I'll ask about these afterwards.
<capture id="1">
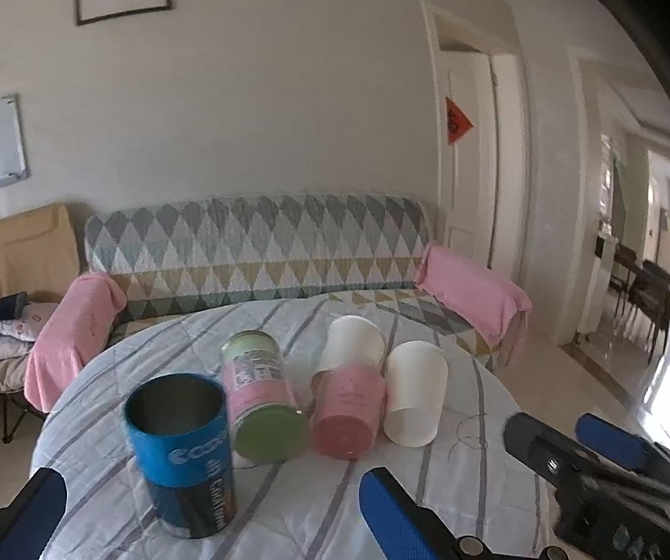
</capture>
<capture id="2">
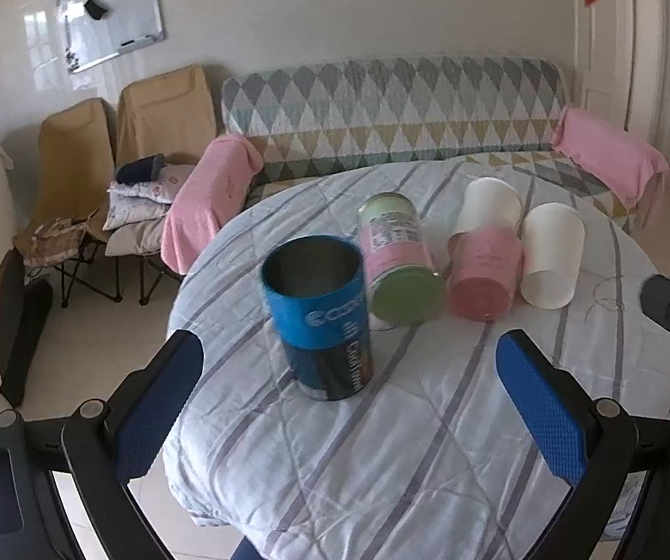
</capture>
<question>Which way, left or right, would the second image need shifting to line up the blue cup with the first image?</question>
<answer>Left</answer>
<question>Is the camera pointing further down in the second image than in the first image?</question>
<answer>Yes</answer>
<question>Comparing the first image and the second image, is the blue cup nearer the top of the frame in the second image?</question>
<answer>Yes</answer>
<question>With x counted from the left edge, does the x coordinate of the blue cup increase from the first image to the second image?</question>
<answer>Yes</answer>
